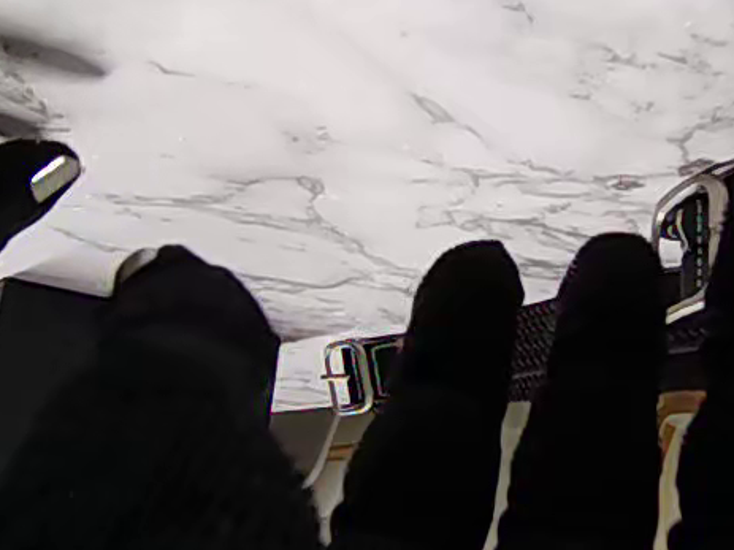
### Does the camera see the spot at x=13, y=7 from a shorter distance than the spot at x=8, y=260? (yes/no)
yes

### What's the camera depth reading for the spot at x=244, y=72, in cm?
The spot at x=244, y=72 sits about 21.7 cm away.

### If you stretched a string from the spot at x=244, y=72 straight to the spot at x=8, y=260, how long would it be, in cm?
Approximately 22.4 cm.

### what is distance of the spot at x=34, y=10 to the camera
Give it in cm.
Depth: 20.2 cm.

### Looking at this photo, what's the depth of the spot at x=278, y=313, in cm?
That's 46.5 cm.

### what is distance of the spot at x=539, y=80 to the camera
Give it in cm.
20.2 cm, roughly.

